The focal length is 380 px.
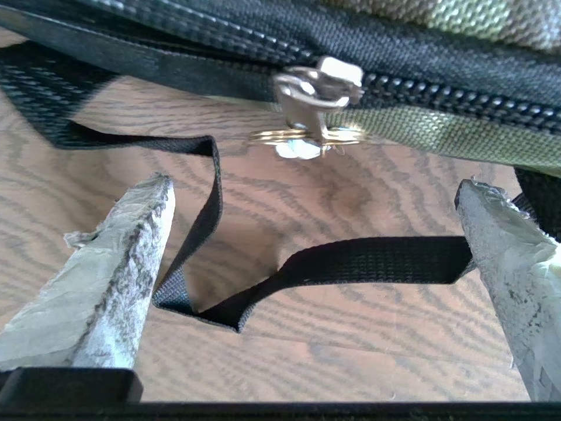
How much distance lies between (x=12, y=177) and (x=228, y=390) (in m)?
0.22

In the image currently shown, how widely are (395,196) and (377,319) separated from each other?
80 millimetres

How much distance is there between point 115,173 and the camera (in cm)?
25.0

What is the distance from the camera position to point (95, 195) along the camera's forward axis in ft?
0.84

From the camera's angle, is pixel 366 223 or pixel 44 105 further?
pixel 366 223

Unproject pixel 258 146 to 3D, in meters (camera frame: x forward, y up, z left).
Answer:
(0.225, 0.038, 0.013)

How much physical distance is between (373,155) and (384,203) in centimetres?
2.9

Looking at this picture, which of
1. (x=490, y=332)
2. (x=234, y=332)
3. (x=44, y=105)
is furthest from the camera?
(x=234, y=332)

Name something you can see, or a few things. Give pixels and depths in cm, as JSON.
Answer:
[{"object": "loose strap", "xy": [318, 264], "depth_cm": 23.2}]

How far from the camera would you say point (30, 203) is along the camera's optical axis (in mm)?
270

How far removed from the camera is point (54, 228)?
0.891ft

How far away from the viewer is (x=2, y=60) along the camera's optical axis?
9.2 centimetres

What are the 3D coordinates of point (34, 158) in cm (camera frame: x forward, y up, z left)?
(26.0, 3.6, 17.0)

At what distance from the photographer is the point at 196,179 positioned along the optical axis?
0.786 ft

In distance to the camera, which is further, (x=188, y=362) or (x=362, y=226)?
(x=188, y=362)

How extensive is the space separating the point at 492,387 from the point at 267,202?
0.18 meters

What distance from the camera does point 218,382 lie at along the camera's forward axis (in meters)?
0.28

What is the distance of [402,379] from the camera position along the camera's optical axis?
244 millimetres
